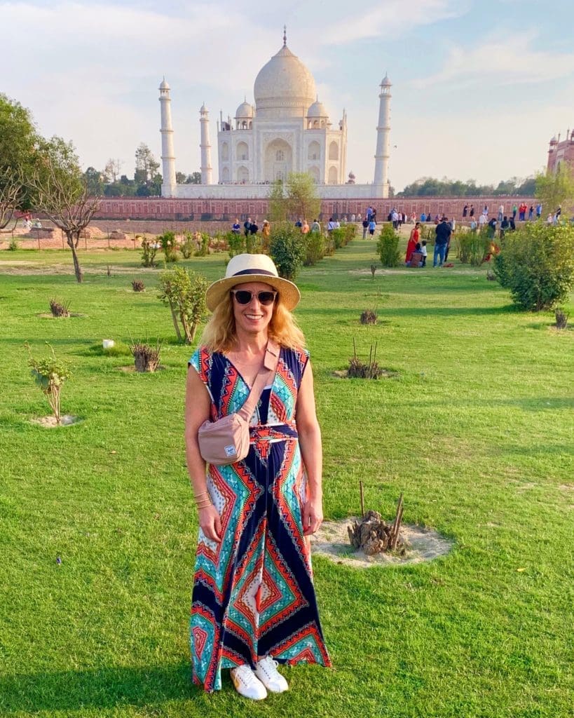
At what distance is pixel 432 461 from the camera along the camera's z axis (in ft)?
13.0

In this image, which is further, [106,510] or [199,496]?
[106,510]

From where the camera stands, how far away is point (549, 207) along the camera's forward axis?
96.8 feet

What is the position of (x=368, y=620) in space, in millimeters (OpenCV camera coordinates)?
(335, 1077, 2424)

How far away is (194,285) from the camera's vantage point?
6.93 metres

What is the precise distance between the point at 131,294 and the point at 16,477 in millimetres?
7804

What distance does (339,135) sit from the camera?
49.5 meters

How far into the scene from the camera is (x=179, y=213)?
43125mm

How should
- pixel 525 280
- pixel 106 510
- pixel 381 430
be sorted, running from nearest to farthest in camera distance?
1. pixel 106 510
2. pixel 381 430
3. pixel 525 280

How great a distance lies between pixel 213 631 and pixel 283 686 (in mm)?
366

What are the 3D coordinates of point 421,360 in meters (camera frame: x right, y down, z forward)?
(1.49, 0.01, 6.53)

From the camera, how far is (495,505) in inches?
132

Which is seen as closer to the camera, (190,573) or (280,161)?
(190,573)

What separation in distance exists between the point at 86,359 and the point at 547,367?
4.91 meters

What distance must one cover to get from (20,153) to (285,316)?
1815 centimetres

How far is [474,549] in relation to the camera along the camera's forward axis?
291 cm

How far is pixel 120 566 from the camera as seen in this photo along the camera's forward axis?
276 cm

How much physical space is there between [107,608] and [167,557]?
0.41 metres

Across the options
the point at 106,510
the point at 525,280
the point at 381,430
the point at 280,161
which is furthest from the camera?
the point at 280,161

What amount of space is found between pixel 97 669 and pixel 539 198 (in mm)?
32420

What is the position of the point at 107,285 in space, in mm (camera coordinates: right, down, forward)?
(-3787, -1561, 12406)

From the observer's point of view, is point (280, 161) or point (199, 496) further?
point (280, 161)

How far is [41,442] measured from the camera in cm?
414
